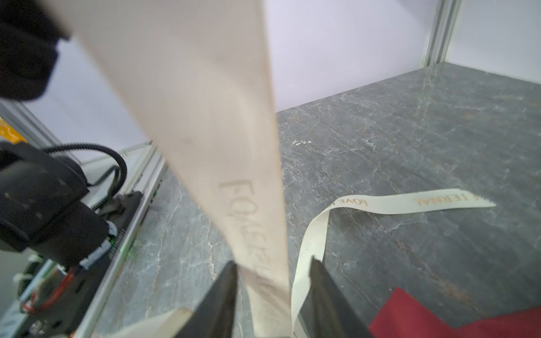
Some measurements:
Projected onto the approach axis, the distance from the fingertips to the cream ribbon located at (446, 198) comes to 11cm.
Measured sideways from the fingers, the position of the cream ribbon located at (446, 198) is 20cm to the right.
